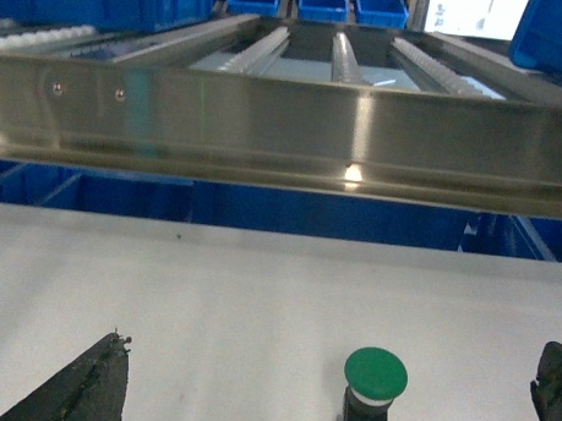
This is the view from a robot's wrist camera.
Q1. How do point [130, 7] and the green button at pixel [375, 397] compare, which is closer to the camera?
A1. The green button at pixel [375, 397]

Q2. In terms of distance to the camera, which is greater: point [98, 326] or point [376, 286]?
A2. Point [376, 286]

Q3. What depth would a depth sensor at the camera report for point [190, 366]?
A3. 37.6 centimeters

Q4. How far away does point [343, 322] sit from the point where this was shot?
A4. 42.7 centimeters

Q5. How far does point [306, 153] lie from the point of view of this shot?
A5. 43.1 centimeters

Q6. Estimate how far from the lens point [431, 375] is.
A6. 38.3 centimeters

